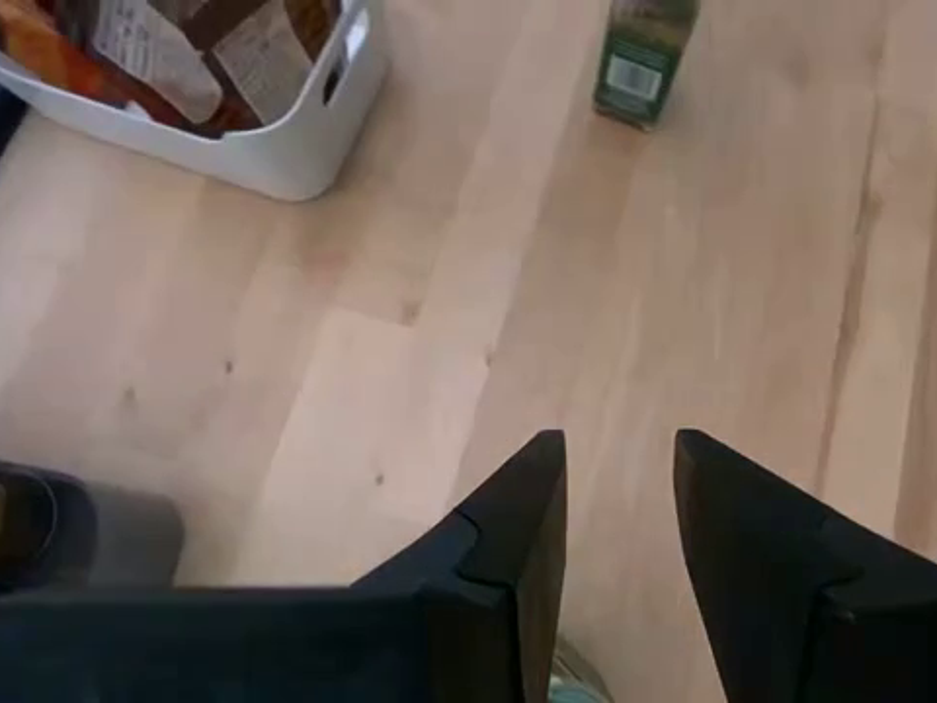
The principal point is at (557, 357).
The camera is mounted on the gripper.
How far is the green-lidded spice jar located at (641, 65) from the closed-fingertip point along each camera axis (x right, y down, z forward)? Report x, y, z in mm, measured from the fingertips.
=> (35, -176, 227)
